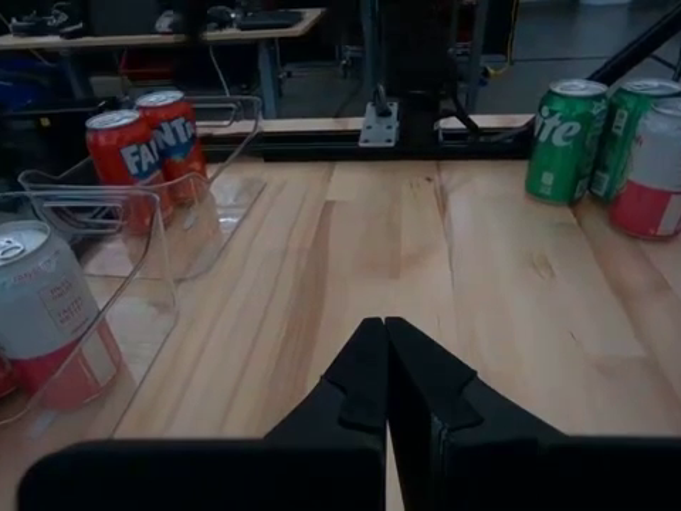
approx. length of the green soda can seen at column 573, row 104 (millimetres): 130
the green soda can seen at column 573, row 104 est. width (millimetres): 64
